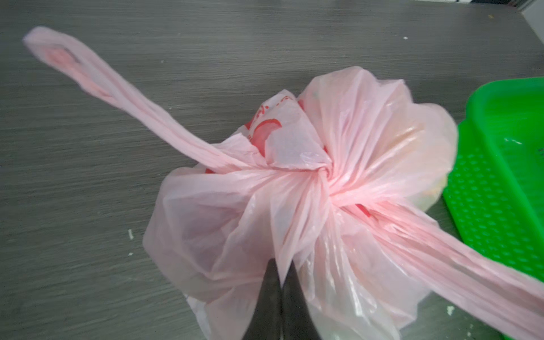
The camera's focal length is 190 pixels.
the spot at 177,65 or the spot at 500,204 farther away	The spot at 177,65
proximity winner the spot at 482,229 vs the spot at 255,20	The spot at 482,229
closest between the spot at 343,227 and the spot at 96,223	The spot at 343,227
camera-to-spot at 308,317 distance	6.0 cm
